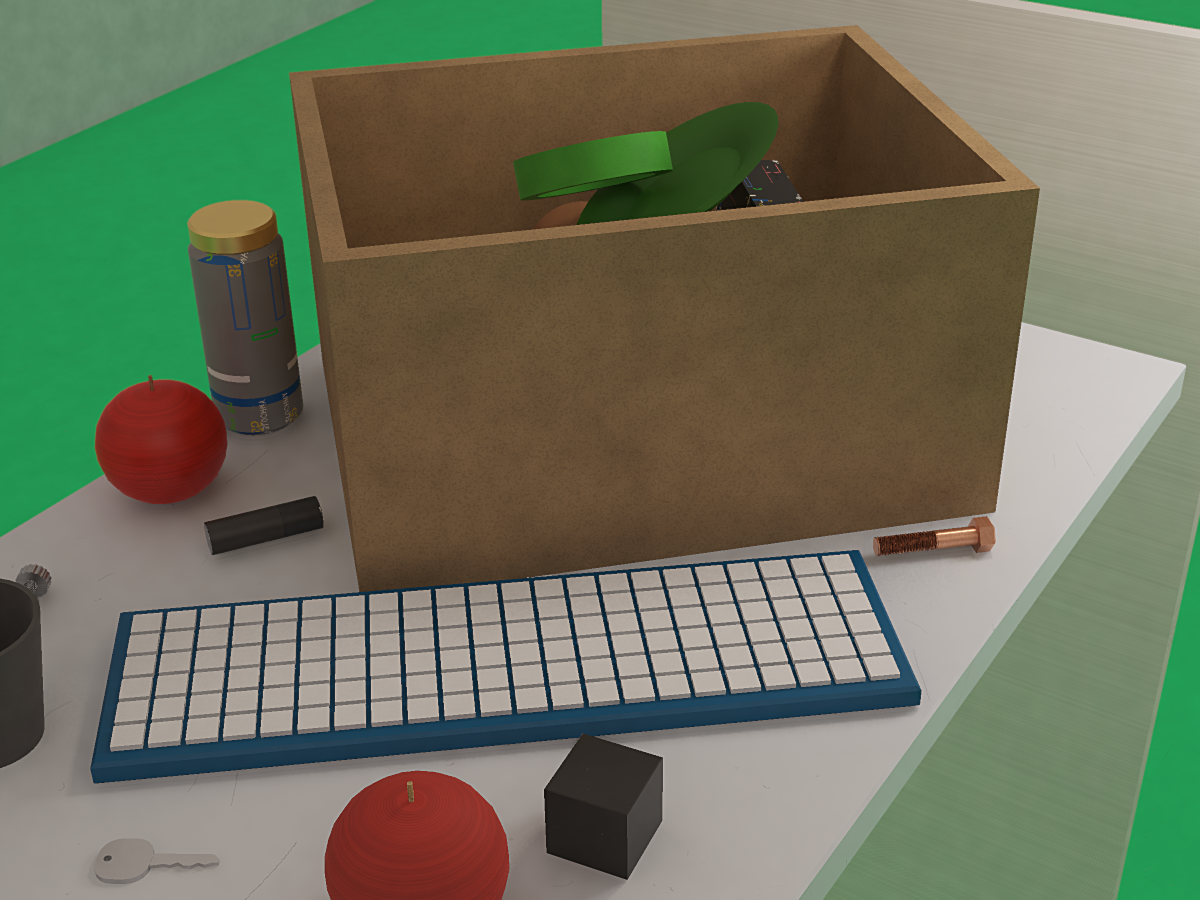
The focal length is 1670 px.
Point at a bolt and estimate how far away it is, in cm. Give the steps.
Position in the image: (940, 539)
Edge pixels: (873, 546), (994, 533)
Span in the image = √((994 − 873)² + (546 − 533)²) = 122 px
Real span ≈ 7.5 cm
Distance = focal length × real span / span in the image = 1670 × 7.5 / 122 = 102.7 cm
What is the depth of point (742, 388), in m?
0.962
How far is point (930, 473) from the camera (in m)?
1.025
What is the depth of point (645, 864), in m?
0.802
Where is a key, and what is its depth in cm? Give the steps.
Position in the image: (140, 861)
Edge pixels: (96, 861), (219, 861)
Span in the image = 219 − 96 = 123 px
Real span ≈ 5.9 cm
Distance = focal length × real span / span in the image = 1670 × 5.9 / 123 = 80.1 cm
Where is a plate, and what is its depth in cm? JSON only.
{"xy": [696, 166], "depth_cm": 107.4}
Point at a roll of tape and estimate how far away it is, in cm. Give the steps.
Position in the image: (592, 165)
Edge pixels: (516, 180), (668, 150)
Span in the image = √((668 − 516)² + (180 − 150)²) = 155 px
Real span ≈ 9.6 cm
Distance = focal length × real span / span in the image = 1670 × 9.6 / 155 = 103.4 cm
